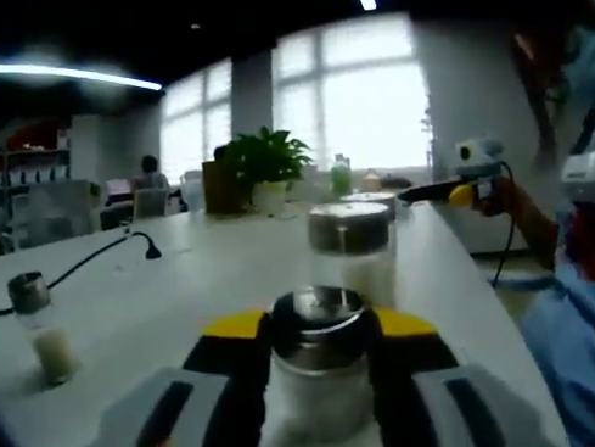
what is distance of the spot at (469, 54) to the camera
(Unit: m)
I'd estimate 1.702 meters.

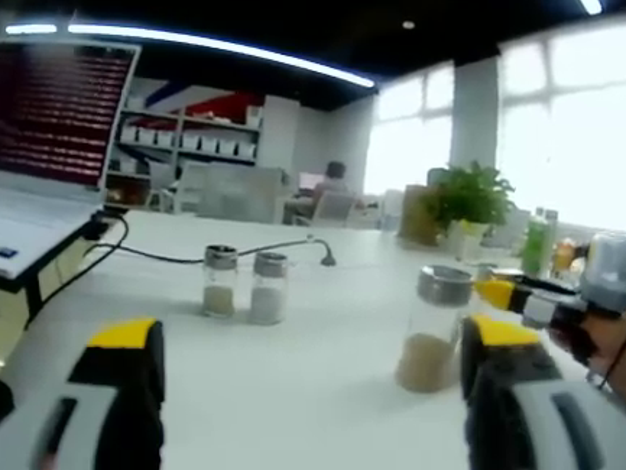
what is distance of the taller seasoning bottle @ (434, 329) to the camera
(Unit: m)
I'd estimate 0.257 meters.

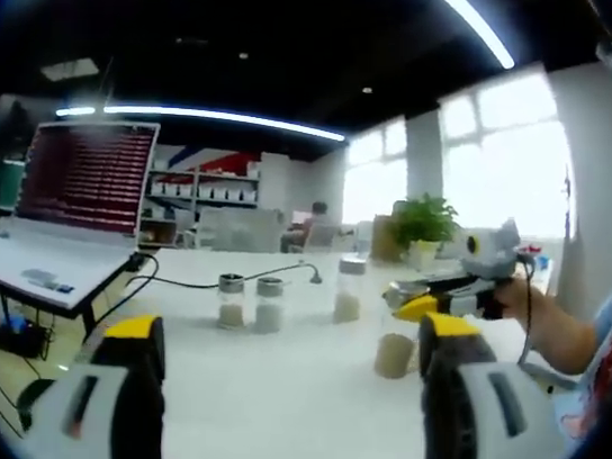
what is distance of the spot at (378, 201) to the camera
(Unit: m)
I'd estimate 3.746 meters.

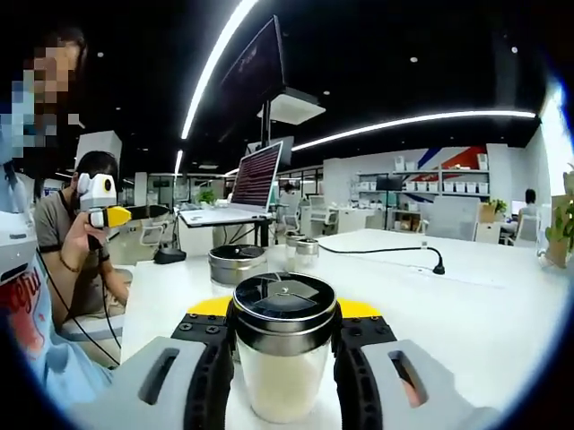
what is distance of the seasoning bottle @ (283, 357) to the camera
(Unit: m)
I'd estimate 0.073 meters.

